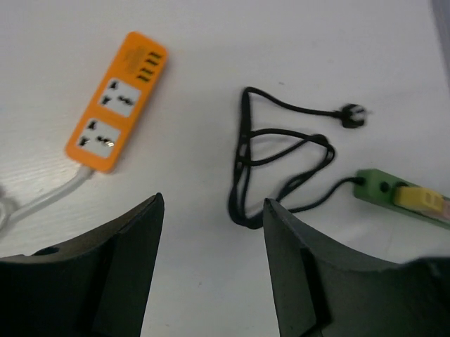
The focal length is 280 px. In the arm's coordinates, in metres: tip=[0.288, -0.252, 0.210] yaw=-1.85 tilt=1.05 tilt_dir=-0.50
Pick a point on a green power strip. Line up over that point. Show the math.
Green power strip: pixel (377, 191)
Spot straight below the gripper: (161, 203)
Error right in the picture ≈ 0.308 m
Error up in the picture ≈ 0.024 m
Picture right, in the arm's axes = (cos(yaw), sin(yaw)) = (cos(-1.85), sin(-1.85)) = (-0.276, -0.961)
Picture up, in the arm's axes = (-sin(yaw), cos(yaw)) = (0.961, -0.276)
Move = error right × picture right + error up × picture up = 0.308 × (-0.276, -0.961) + 0.024 × (0.961, -0.276) = (-0.062, -0.303) m
New position = tip + move = (0.288, -0.252) + (-0.062, -0.303) = (0.226, -0.555) m
Length of the move = √((-0.062)² + (-0.303)²) = 0.309 m
Lined up to begin with (within 0.02 m)? 0.309 ≥ 0.02, so no
